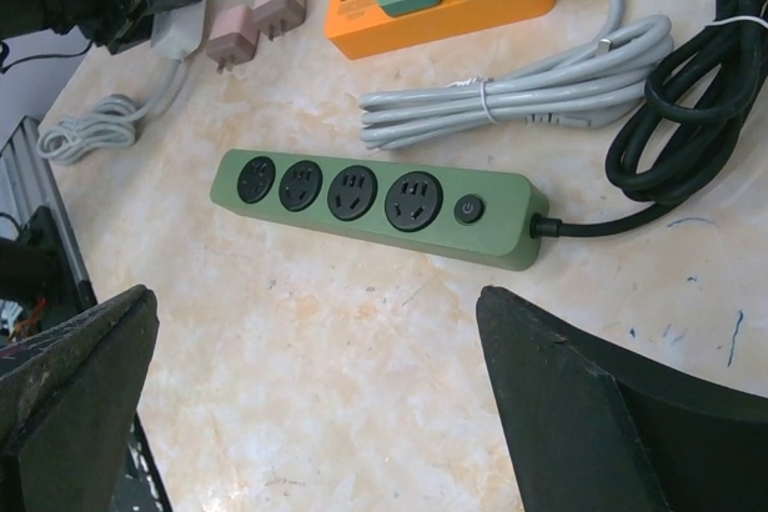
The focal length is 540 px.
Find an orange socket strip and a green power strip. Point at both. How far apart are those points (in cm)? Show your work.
Orange socket strip: at (366, 33), depth ≈ 37.9 cm
Green power strip: at (446, 211), depth ≈ 29.5 cm
Offset across the image ≈ 13.3 cm
Depth offset = 37.9 - 29.5 = 8.4 cm
Straight-line distance = sqrt(offset across the image^2 + depth offset^2) = sqrt(13.3^2 + 8.4^2) = 15.7 cm
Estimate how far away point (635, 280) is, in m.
0.257
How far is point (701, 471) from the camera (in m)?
0.062
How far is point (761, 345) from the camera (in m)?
0.222
